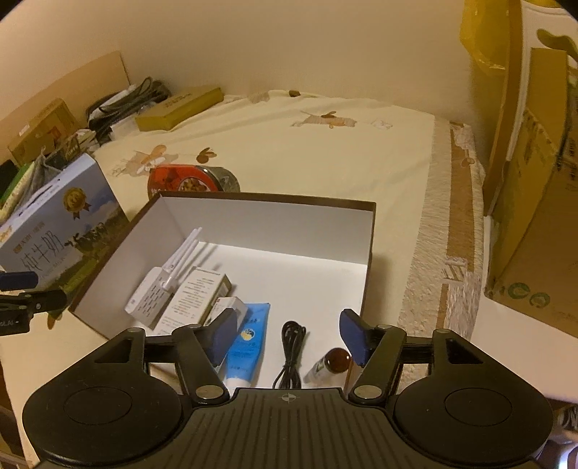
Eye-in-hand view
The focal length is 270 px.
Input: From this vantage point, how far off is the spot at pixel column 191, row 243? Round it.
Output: around 18 inches
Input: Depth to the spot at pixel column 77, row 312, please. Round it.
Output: around 11 inches
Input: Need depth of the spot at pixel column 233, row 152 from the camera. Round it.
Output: around 28 inches
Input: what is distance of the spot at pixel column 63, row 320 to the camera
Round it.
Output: around 15 inches
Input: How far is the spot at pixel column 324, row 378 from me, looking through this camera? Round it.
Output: around 9 inches
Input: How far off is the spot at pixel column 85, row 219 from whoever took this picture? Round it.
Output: around 16 inches
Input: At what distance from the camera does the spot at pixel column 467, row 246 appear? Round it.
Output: around 15 inches
